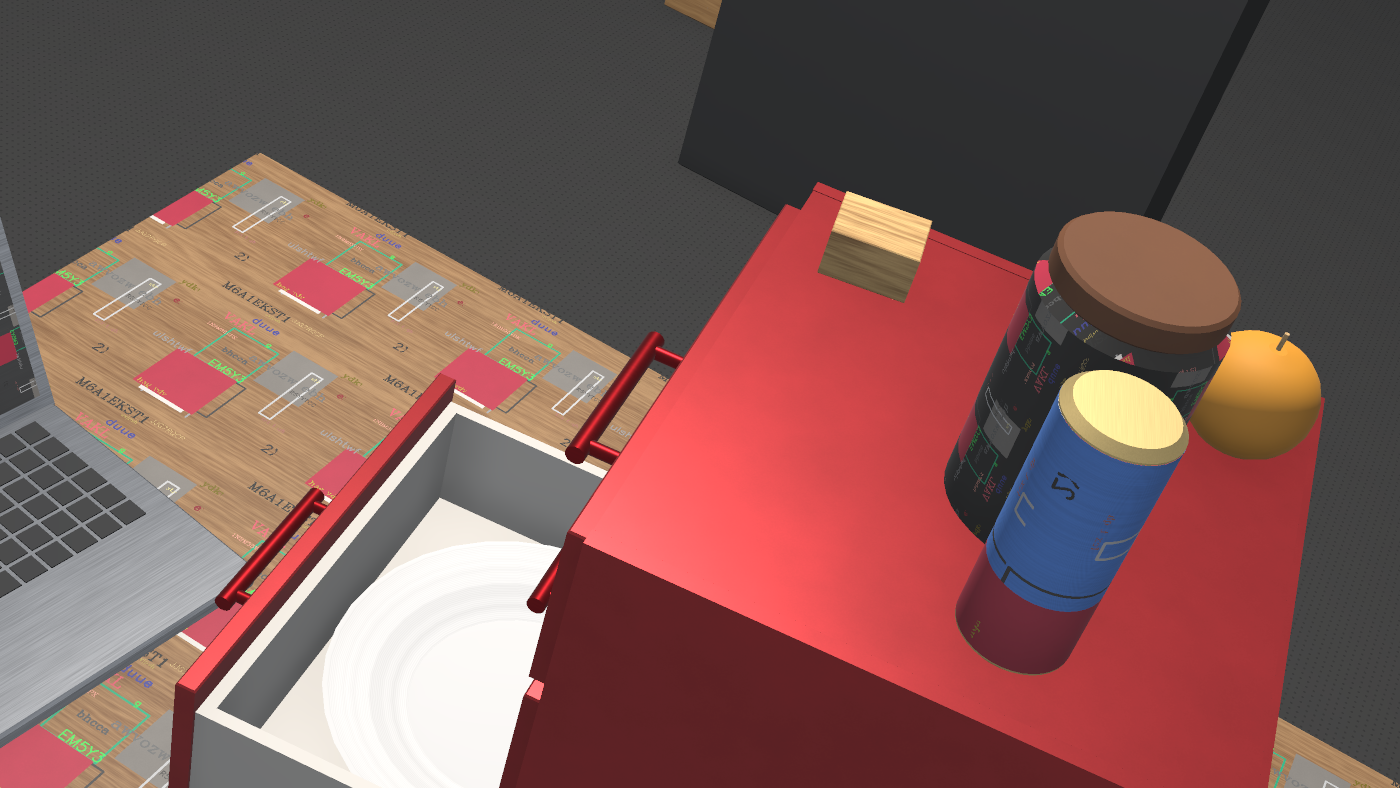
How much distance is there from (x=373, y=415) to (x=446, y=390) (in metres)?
0.147

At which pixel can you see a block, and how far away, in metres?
(875, 247), 0.926 metres

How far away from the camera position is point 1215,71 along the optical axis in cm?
238.2

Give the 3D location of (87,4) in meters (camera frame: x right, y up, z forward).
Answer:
(-0.963, 0.613, 2.802)

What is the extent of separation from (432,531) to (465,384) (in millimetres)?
170

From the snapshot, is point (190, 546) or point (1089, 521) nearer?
point (1089, 521)

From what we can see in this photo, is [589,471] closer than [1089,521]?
No

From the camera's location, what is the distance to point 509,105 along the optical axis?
9.411 feet

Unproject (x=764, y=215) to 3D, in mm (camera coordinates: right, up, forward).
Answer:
(102, 281, 2804)

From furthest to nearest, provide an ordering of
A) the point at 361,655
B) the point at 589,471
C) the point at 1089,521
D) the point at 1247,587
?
the point at 589,471 → the point at 361,655 → the point at 1247,587 → the point at 1089,521

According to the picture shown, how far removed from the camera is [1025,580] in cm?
72.4

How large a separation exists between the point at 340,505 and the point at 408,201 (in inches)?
62.97

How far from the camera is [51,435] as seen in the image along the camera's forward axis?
1190 millimetres

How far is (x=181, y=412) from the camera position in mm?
1251

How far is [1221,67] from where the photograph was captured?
8.004ft

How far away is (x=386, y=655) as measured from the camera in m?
1.104

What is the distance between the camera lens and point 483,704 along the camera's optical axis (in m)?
1.101

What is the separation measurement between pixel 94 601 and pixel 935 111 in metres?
1.734
